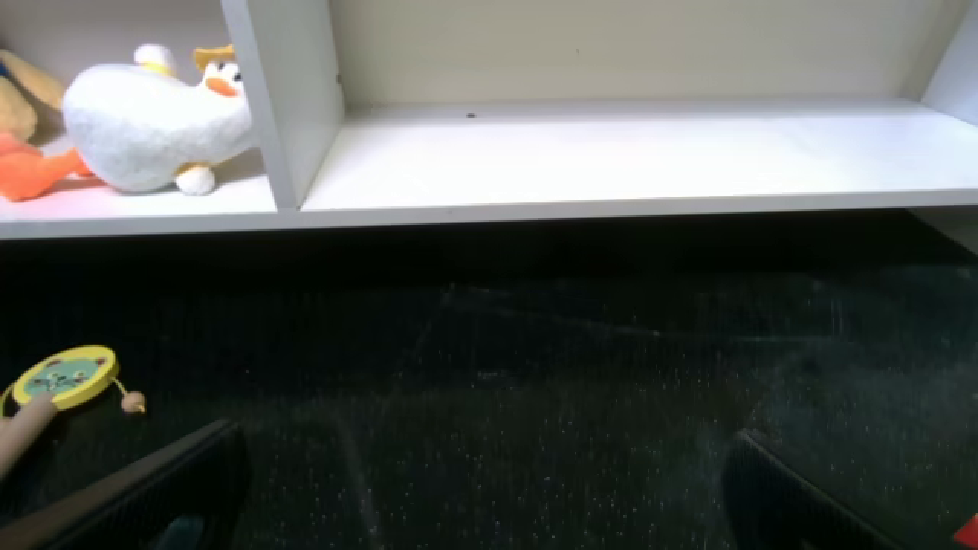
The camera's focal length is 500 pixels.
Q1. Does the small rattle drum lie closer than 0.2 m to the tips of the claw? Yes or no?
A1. no

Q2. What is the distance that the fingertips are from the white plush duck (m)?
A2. 0.291 m

